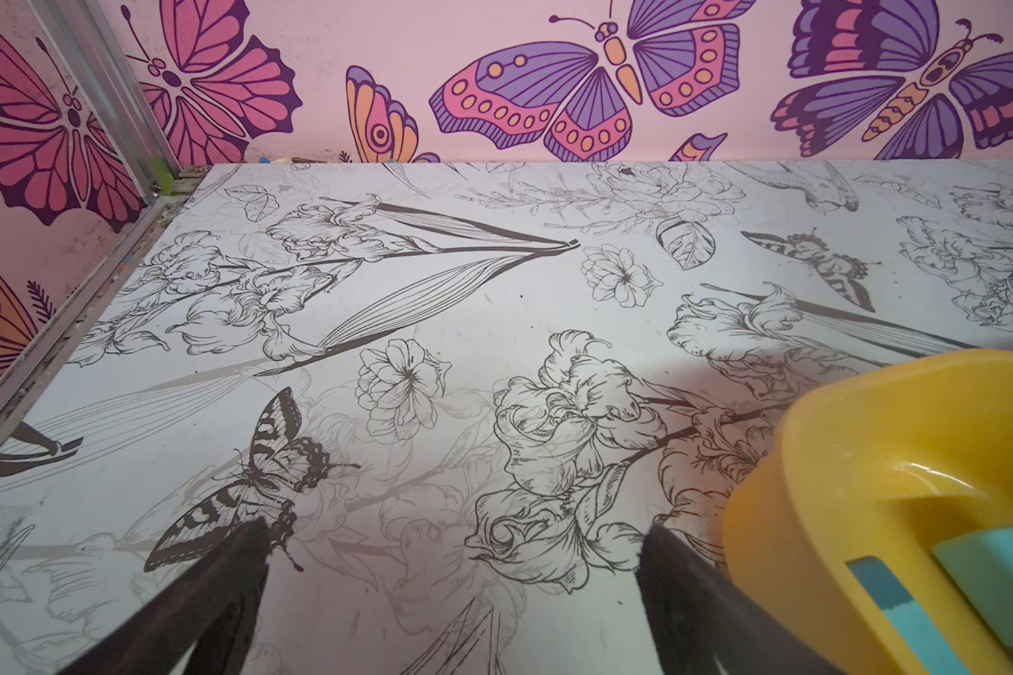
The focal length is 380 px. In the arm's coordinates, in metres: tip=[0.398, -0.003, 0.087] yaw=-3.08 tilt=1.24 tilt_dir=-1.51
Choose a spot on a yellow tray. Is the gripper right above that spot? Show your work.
Yellow tray: pixel (887, 472)
Where the gripper would land: (461, 614)
Offset right in the picture ≈ 0.207 m
Offset up in the picture ≈ 0.051 m
Picture right, in the arm's axes = (cos(yaw), sin(yaw)) = (cos(-3.08), sin(-3.08)) = (-0.998, -0.062)
Picture up, in the arm's axes = (-sin(yaw), cos(yaw)) = (0.062, -0.998)
Move = offset right × picture right + offset up × picture up = 0.207 × (-0.998, -0.062) + 0.051 × (0.062, -0.998) = (-0.203, -0.064) m
Goal = tip + move = (0.398, -0.003) + (-0.203, -0.064) = (0.195, -0.067) m
Length of the move = √((-0.203)² + (-0.064)²) = 0.213 m
Lined up (within 0.02 m)? 0.213 ≥ 0.02, so no
